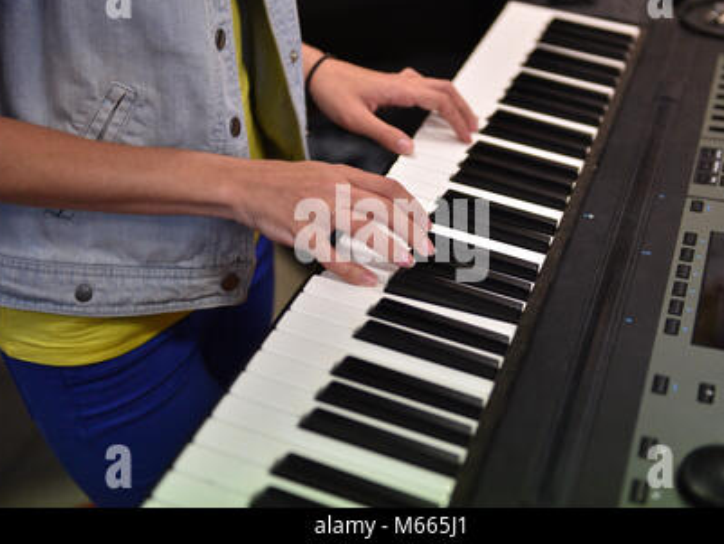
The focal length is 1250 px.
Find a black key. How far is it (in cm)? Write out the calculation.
Pixel: (343, 483)
Opposite edges: (275, 465), (436, 505)
Size in the image = √((436 − 275)² + (505 − 465)²) = 166 px
Actual size ≈ 8.7 cm
Distance from the camera = focal length × actual size / size in the image = 1250 × 8.7 / 166 = 65.5 cm
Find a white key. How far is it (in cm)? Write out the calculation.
Pixel: (313, 450)
Opposite edges: (199, 431), (448, 492)
Size in the image = √((448 − 199)² + (492 − 431)²) = 256 px
Actual size ≈ 13.8 cm
Distance from the camera = focal length × actual size / size in the image = 1250 × 13.8 / 256 = 67.4 cm
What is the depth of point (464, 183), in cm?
85.8
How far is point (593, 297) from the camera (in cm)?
75.9
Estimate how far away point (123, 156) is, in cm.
70.4
